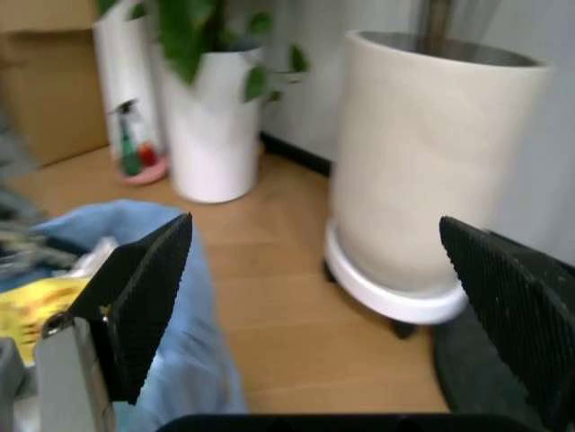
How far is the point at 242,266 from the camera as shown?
898mm

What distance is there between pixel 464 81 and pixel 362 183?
0.788 ft

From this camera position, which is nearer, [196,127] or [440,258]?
[440,258]

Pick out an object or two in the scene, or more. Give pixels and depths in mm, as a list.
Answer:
- big white plant pot (431,153): 547 mm

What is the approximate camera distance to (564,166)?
0.847 metres

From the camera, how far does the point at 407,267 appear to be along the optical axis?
0.657 metres

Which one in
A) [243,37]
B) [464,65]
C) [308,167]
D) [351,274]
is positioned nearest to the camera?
[464,65]

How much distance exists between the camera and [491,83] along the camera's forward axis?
484mm

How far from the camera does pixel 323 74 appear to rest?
120.7cm

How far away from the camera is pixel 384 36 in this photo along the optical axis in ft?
2.584

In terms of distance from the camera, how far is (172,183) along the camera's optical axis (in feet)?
3.955

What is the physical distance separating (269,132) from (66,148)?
0.907 metres

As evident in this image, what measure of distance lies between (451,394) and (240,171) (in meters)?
0.834

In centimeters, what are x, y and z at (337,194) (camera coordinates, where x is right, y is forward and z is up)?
(13.8, 77.1, 4.4)

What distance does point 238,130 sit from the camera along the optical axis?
1.035m

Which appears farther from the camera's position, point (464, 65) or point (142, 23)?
point (142, 23)

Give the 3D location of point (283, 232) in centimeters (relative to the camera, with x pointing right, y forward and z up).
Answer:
(-0.7, 102.7, -4.1)

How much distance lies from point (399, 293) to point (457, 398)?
0.650 feet
